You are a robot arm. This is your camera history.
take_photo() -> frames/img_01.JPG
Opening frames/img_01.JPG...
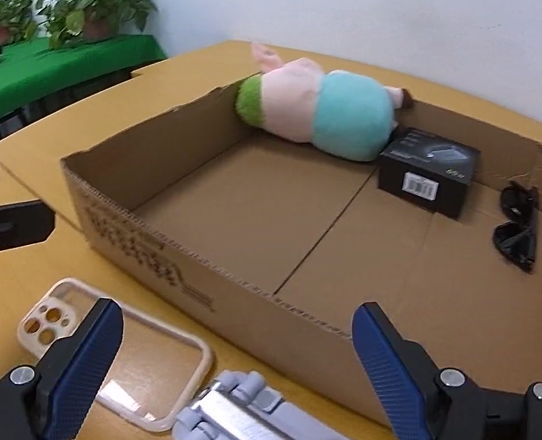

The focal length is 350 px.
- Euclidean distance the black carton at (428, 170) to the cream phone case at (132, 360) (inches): 12.1
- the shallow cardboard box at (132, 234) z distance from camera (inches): 8.4
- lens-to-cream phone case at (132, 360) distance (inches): 8.4
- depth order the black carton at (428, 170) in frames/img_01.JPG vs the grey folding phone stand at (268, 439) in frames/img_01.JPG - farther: black carton
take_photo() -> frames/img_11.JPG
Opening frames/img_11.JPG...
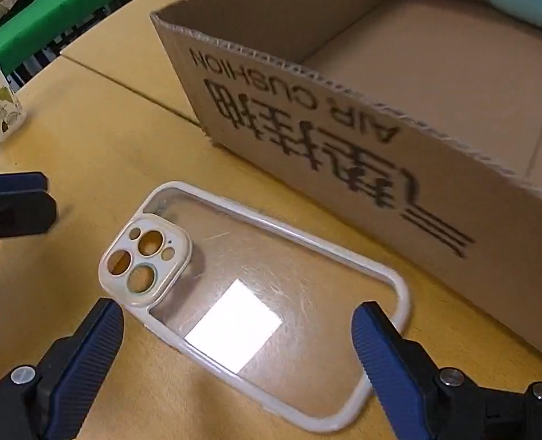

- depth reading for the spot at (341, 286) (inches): 6.0
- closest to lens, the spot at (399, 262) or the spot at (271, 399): spot at (271, 399)
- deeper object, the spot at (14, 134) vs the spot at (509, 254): spot at (14, 134)
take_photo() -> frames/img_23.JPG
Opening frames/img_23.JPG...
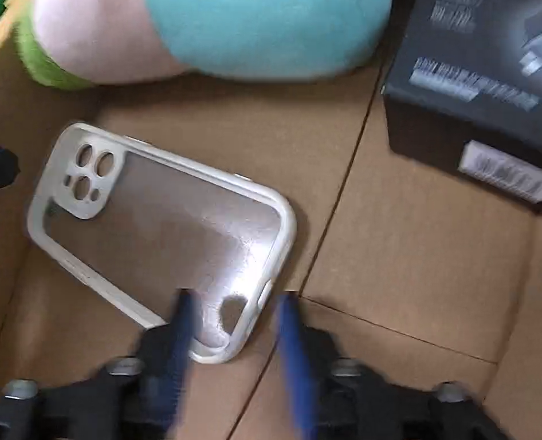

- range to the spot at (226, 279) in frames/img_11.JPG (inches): 6.5
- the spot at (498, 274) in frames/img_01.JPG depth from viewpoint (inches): 11.0
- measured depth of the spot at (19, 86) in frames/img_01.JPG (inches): 29.0
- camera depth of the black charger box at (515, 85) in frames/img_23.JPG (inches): 3.3
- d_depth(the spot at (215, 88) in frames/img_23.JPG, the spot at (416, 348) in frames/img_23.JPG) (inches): 1.9
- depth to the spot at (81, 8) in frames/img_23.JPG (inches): 4.2
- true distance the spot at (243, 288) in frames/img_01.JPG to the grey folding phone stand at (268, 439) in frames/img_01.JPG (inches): 3.5
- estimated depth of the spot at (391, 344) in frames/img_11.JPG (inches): 3.6
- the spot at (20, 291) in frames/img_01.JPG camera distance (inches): 9.7
